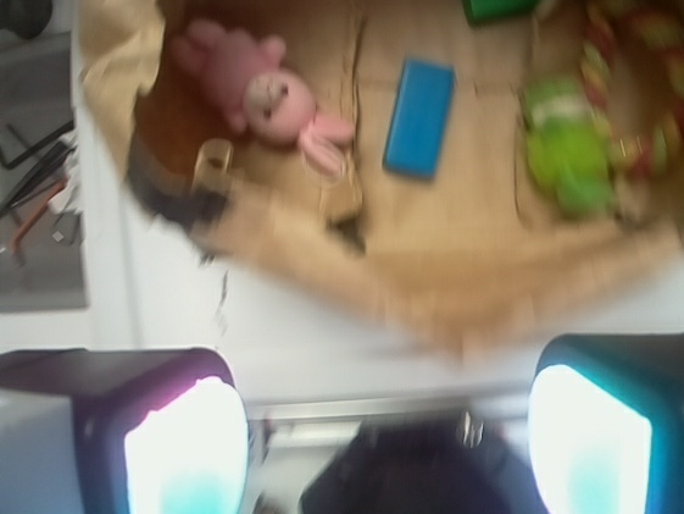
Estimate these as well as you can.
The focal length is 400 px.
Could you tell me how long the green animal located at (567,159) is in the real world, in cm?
Around 7.7 centimetres, longest side.

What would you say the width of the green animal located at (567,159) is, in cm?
Looks like 4.2 centimetres.

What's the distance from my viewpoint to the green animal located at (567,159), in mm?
It's 212 millimetres away.

